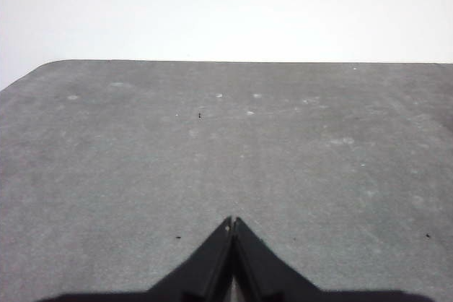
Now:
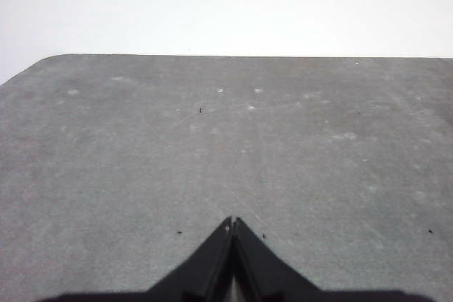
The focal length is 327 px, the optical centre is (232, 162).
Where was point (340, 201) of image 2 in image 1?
[338, 205]
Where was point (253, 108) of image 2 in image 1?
[252, 113]
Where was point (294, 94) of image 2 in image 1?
[293, 99]
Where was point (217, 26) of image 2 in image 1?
[216, 32]
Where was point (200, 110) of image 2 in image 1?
[199, 115]
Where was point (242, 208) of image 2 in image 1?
[240, 213]
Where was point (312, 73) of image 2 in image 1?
[311, 78]
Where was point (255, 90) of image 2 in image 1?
[254, 96]
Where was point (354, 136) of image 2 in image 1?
[352, 141]
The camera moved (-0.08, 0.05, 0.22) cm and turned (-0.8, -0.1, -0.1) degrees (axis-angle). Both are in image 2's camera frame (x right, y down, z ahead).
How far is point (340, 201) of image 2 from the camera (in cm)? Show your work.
Match in image 1: (338, 205)
Lens distortion: small
Without the rotation = (338, 205) rotated by (0.8, 0.1, 0.1) degrees = (338, 201)
Disparity in x = 338 - 340 = -2 px, too small to triangulate
Depth ≈ 31.7 cm
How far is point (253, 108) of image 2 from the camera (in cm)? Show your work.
Match in image 1: (252, 113)
Lens distortion: small
Without the rotation = (252, 113) rotated by (0.8, 0.1, 0.1) degrees = (253, 108)
Disparity in x = 253 - 253 = 0 px, too small to triangulate
Depth ≈ 48.6 cm
